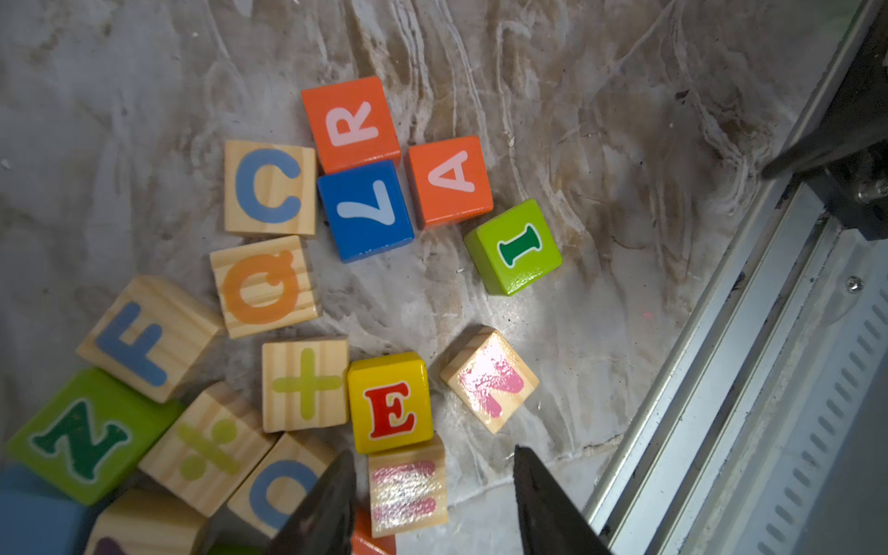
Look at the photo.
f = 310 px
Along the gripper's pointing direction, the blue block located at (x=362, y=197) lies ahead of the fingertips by 5.6 centimeters.
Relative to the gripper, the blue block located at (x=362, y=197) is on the left.
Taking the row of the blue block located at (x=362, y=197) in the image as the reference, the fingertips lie below it.
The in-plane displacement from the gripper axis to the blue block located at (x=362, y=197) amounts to 2.9 centimeters to the left and 6.3 centimeters up.
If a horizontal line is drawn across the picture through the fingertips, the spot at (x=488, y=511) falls below it.
